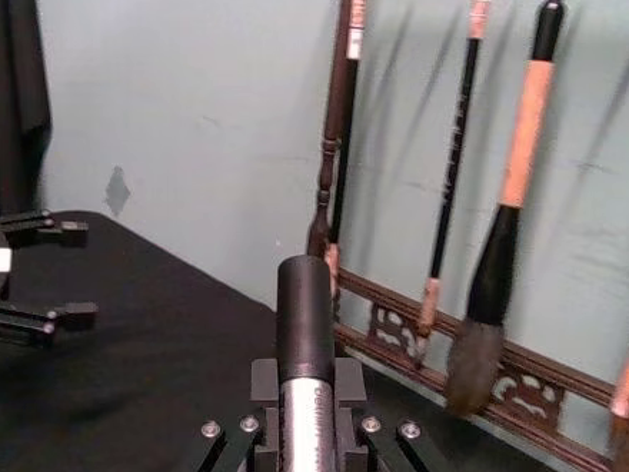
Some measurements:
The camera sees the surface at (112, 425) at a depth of 15.9 in.
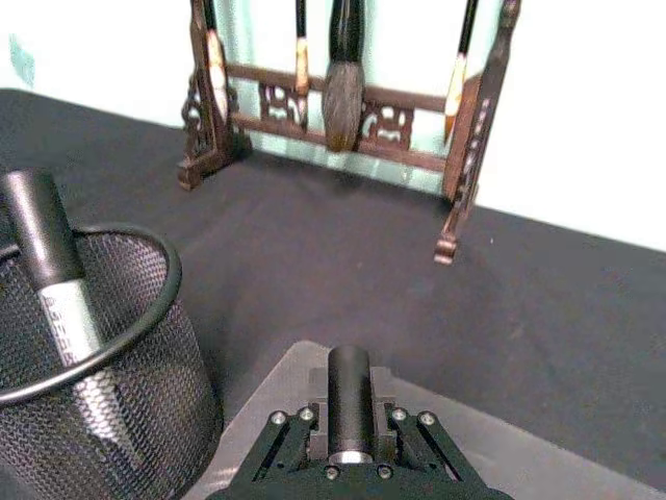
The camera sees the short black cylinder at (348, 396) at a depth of 5.7 in.
